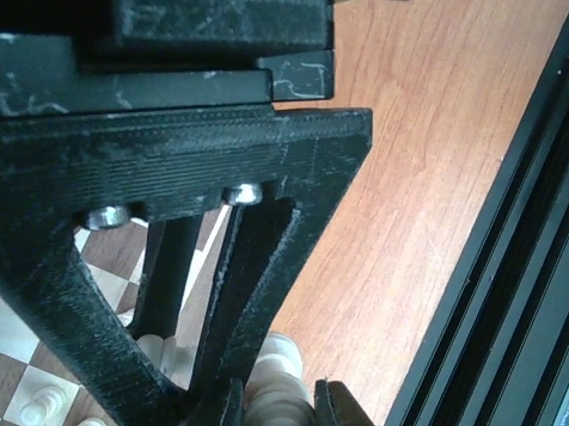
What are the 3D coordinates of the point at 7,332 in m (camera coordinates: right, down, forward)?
(-0.147, 0.063, 0.240)

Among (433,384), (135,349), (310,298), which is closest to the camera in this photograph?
(135,349)

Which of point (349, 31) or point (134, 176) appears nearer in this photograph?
point (134, 176)

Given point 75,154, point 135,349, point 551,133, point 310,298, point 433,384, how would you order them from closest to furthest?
point 75,154 → point 135,349 → point 310,298 → point 433,384 → point 551,133

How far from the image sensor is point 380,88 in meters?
0.307

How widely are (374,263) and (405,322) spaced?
4.2 centimetres

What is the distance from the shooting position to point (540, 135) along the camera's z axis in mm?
326

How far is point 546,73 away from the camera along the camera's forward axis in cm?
32.8

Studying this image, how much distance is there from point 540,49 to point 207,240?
10.13 inches

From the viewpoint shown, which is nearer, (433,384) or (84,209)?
(84,209)

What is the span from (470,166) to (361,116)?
251 mm

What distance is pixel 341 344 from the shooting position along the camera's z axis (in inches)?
11.12

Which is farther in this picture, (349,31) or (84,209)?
(349,31)

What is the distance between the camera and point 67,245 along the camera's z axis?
61mm

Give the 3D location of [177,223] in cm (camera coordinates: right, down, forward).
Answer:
(-2.8, 0.3, 12.3)

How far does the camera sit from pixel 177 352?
122 millimetres

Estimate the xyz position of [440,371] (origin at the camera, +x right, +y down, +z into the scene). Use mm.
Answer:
(104, 106, 306)

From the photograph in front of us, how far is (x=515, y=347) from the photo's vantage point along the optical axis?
11.62 inches

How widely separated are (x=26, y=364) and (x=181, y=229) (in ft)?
0.578

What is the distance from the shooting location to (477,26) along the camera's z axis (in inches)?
12.58

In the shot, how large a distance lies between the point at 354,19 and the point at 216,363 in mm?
275

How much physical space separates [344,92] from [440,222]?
10.3 cm

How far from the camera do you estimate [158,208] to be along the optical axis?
0.068 m
